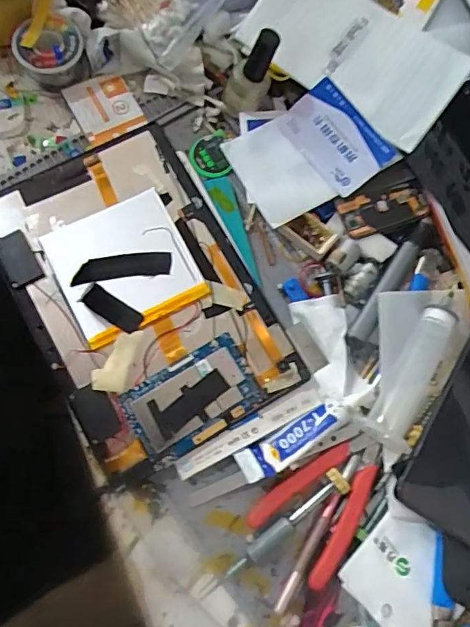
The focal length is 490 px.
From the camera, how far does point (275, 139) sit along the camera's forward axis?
0.403 m

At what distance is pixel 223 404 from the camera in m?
0.346

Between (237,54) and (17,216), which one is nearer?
(17,216)

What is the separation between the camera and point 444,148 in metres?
0.391

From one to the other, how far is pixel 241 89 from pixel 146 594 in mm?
386

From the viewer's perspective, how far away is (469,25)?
39.7 centimetres

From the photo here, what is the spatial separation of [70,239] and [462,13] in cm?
36.2

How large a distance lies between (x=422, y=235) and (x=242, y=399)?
0.194 m

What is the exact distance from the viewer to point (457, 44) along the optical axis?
392 millimetres

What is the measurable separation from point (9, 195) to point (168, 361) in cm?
17.9

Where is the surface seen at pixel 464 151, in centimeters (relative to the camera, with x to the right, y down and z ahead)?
(18.2, -12.9, 39.3)

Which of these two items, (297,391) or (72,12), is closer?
(297,391)

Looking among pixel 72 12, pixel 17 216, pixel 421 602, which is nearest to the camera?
pixel 421 602

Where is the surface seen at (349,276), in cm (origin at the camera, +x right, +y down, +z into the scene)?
(8.8, -2.8, 38.0)

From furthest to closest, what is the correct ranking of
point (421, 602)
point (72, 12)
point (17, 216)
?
1. point (72, 12)
2. point (17, 216)
3. point (421, 602)

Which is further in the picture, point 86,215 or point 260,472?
point 86,215

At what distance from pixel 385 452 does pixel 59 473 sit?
0.372m

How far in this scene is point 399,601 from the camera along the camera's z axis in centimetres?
32.0

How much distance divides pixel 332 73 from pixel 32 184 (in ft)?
0.835

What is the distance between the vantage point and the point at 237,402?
34.8 centimetres

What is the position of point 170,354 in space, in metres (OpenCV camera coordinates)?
(-0.046, 0.030, 0.354)

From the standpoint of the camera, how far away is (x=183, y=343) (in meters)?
0.357

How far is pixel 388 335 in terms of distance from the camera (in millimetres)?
366
